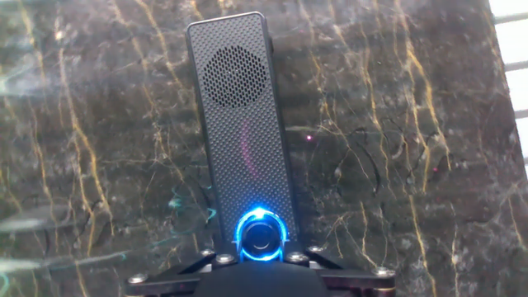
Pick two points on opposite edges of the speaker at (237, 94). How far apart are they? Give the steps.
Real size: about 12.0 cm
Edge pixels: (225, 17), (257, 209)
Size in the image = sqrt((257 - 225)^2 + (209 - 17)^2) = 195 px
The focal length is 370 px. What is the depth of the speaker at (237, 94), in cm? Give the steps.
Depth = focal length * real size / size in the image = 370 * 12.0 / 195 = 22.8 cm
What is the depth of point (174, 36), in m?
0.322
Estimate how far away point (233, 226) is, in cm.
23.7
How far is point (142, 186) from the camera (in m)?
0.325
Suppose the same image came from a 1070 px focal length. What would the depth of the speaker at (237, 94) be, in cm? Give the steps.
Depth = focal length * real size / size in the image = 1070 * 12.0 / 195 = 65.8 cm
